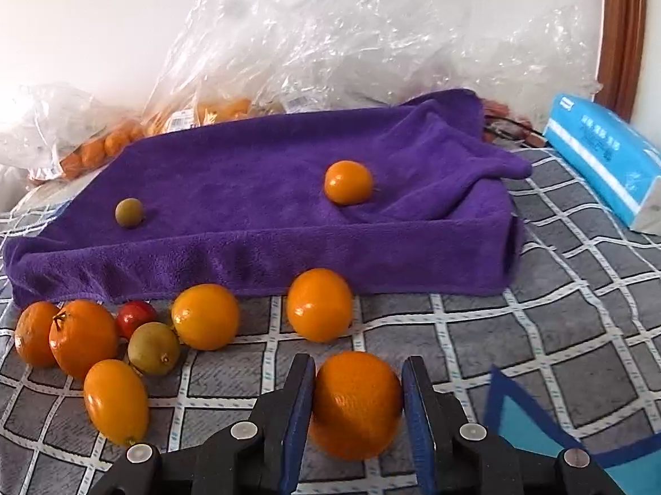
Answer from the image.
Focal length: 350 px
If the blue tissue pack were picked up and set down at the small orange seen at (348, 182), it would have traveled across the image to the left.
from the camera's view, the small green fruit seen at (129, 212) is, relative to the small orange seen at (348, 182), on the left.
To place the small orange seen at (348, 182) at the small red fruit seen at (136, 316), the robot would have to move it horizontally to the left in the image.
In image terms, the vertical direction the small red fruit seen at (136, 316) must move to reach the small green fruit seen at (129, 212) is up.
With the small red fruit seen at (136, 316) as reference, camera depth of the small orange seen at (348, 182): farther.
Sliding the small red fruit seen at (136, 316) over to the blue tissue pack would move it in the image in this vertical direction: up.
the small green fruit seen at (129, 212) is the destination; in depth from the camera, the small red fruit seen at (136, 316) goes farther
